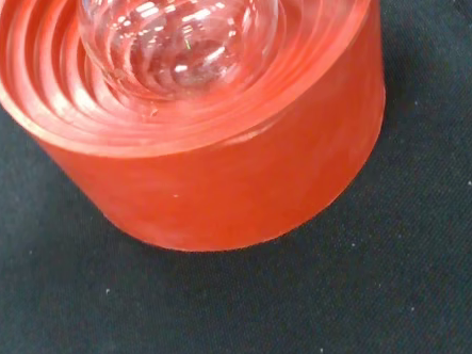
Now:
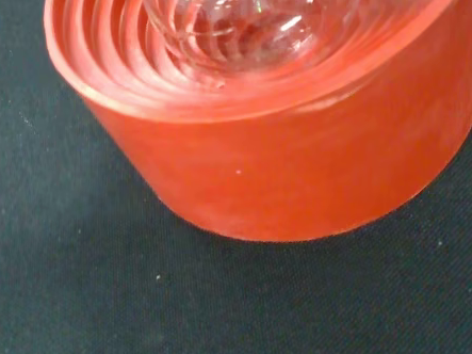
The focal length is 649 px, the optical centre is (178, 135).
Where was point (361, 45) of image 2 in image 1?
[277, 78]
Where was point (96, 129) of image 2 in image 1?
[40, 152]
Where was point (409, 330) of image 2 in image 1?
[330, 323]
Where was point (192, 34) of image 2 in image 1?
[128, 68]
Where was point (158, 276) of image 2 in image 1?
[107, 290]
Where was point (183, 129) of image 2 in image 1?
[124, 163]
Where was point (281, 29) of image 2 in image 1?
[209, 58]
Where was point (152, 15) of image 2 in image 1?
[90, 52]
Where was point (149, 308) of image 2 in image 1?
[101, 320]
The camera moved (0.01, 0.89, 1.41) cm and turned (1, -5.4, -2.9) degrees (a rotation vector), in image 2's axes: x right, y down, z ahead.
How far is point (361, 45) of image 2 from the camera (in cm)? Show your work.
Same point in image 1: (277, 78)
Lens distortion: small
With the camera's turn undone = (277, 78) rotated by (-1, 5.4, 2.9) degrees = (343, 95)
Shift in y = 95 - 45 = 50 px
Pixels from centre = 95 - 135 = -40 px
Depth = (focal length * move down - pixels from centre * move ahead) / shift = (649 * 0.89 - (-40) * 1.41) / 50 = (577.61 - (-56.4)) / 50 = 634.01 / 50 = 12.7 cm
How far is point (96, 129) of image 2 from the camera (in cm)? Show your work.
Same point in image 1: (40, 152)
Lens distortion: small
With the camera's turn undone = (40, 152) rotated by (-1, 5.4, 2.9) degrees = (102, 158)
Shift in y = 158 - 129 = 29 px
Pixels from centre = 158 - 135 = 23 px
Depth = (focal length * move down - pixels from centre * move ahead) / shift = (649 * 0.89 - 23 * 1.41) / 29 = (577.61 - 32.43) / 29 = 545.18 / 29 = 18.8 cm
